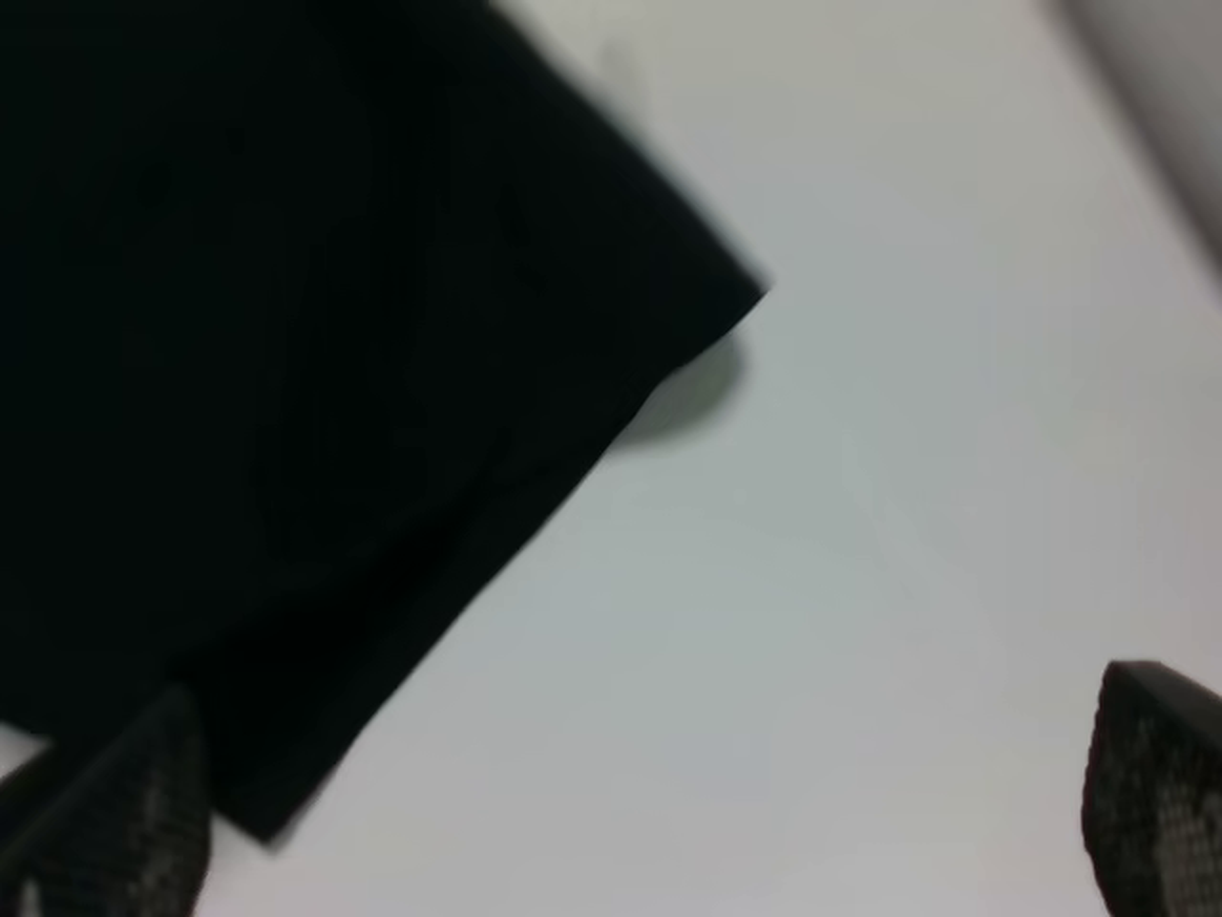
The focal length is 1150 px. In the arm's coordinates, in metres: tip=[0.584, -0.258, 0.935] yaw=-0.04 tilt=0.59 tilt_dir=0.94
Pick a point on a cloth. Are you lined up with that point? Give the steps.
Cloth: at (346, 287)
Going straight down, the gripper lands at: (369, 650)
Error right in the image ≈ -0.007 m
Error up in the image ≈ 0.091 m
Image right, in the arm's axes = (cos(yaw), sin(yaw)) = (cos(-0.04), sin(-0.04)) = (0.999, -0.040)
Image up, in the arm's axes = (-sin(yaw), cos(yaw)) = (0.040, 0.999)
Move = error right × image right + error up × image up = -0.007 × (0.999, -0.040) + 0.091 × (0.040, 0.999) = (-0.003, 0.091) m
New position = tip + move = (0.584, -0.258) + (-0.003, 0.091) = (0.581, -0.167) m
Distance to move = √((-0.003)² + 0.091²) = 0.091 m
Lined up (within 0.02 m)? 0.091 ≥ 0.02, so no
